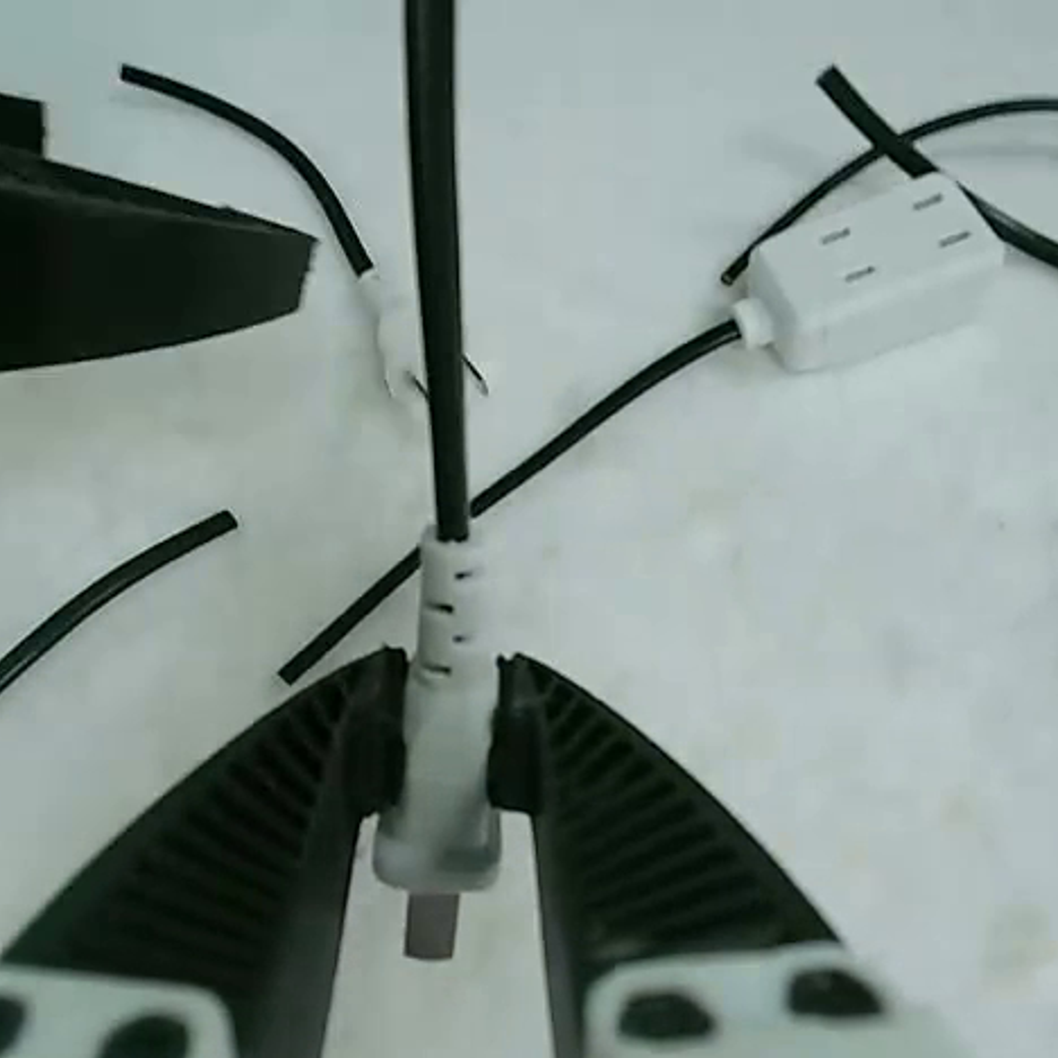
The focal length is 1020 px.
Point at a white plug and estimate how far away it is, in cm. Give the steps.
Location: (864, 281)
Edges: (739, 329), (992, 231)
Apparent size = sqrt((992 - 739)^2 + (329 - 231)^2) = 271 px
Real size ≈ 5.8 cm
Depth = focal length * real size / apparent size = 1020 * 5.8 / 271 = 21.8 cm
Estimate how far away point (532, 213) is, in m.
0.279
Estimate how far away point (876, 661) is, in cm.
20.7
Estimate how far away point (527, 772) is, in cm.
12.0
